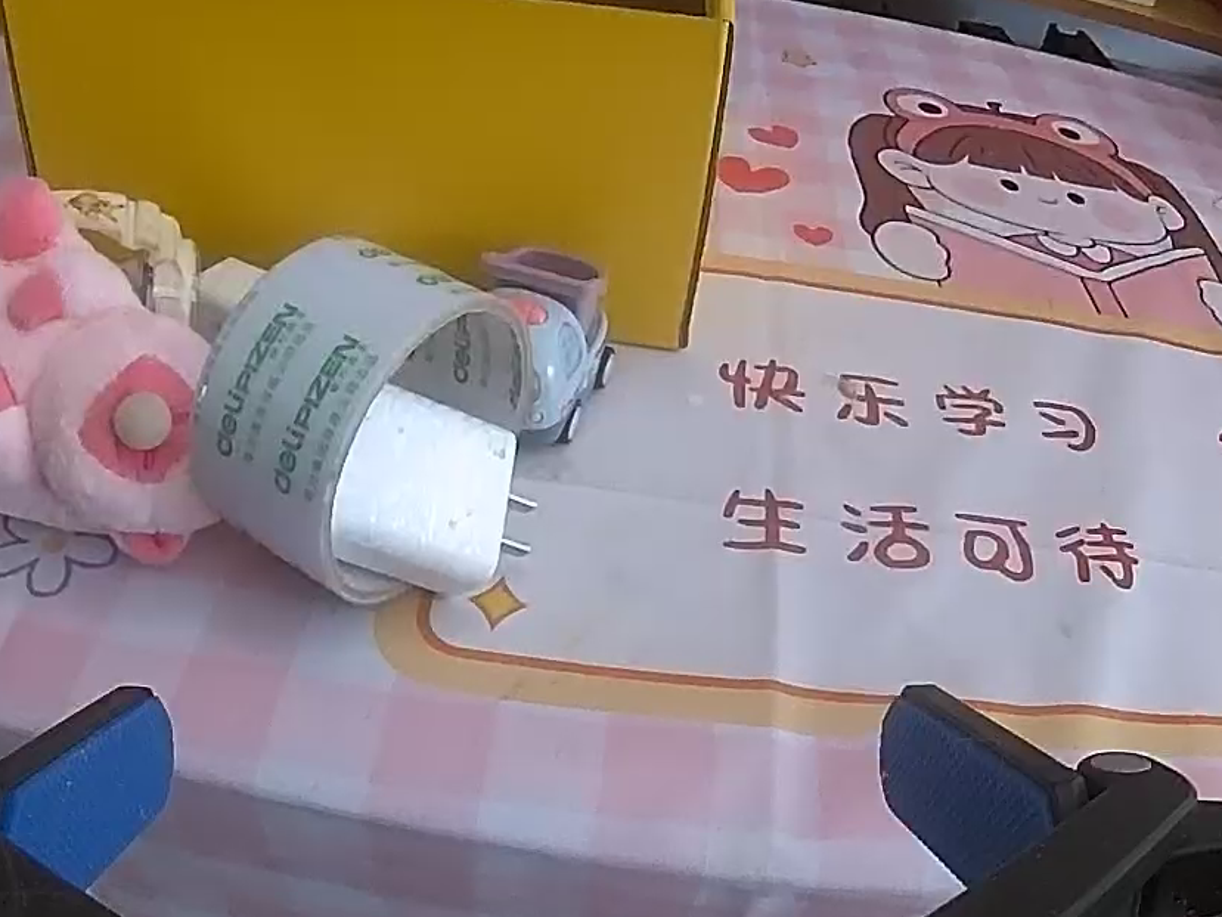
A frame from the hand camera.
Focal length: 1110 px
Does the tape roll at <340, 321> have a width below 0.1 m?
Yes.
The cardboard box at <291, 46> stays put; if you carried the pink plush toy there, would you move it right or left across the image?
Right.
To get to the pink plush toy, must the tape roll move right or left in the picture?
Left.
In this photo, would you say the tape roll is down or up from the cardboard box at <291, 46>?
Down.
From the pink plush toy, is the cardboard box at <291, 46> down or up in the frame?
Up.
